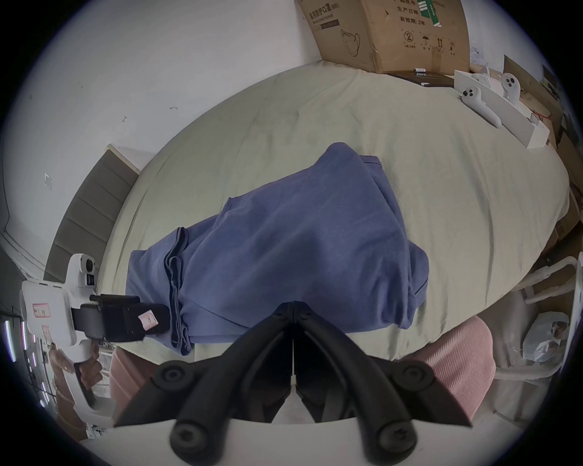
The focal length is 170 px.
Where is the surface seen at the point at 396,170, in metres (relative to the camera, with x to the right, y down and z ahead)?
(0.120, -0.072, 0.166)

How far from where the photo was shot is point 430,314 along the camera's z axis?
9.8 cm

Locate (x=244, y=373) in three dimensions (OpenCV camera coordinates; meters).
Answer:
(-0.017, 0.051, 0.048)

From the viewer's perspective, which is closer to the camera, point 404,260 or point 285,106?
point 404,260

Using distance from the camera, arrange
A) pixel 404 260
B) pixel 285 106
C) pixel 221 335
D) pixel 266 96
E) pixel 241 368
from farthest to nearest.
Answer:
pixel 266 96 → pixel 285 106 → pixel 221 335 → pixel 404 260 → pixel 241 368

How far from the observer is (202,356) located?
150 millimetres

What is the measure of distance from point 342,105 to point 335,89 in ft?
0.397

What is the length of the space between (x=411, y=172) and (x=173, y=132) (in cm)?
130.0

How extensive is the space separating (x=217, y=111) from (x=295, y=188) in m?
0.794

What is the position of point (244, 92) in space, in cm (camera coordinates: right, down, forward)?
(-23.8, -71.4, 66.0)

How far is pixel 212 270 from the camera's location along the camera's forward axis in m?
0.175

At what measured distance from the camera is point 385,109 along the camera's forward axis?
226 millimetres

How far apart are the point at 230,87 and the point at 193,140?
21.31 inches

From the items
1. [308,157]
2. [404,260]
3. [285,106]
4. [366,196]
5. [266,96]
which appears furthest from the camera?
[266,96]

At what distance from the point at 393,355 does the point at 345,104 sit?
0.395 meters

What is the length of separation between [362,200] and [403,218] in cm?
5.3

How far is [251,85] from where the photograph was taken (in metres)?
0.720

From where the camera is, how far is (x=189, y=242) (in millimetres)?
211

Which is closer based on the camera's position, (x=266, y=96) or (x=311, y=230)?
(x=311, y=230)

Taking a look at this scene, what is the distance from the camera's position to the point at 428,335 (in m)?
0.092

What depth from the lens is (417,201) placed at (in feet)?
0.465

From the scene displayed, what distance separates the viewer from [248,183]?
0.245 meters

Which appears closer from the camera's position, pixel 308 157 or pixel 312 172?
pixel 312 172
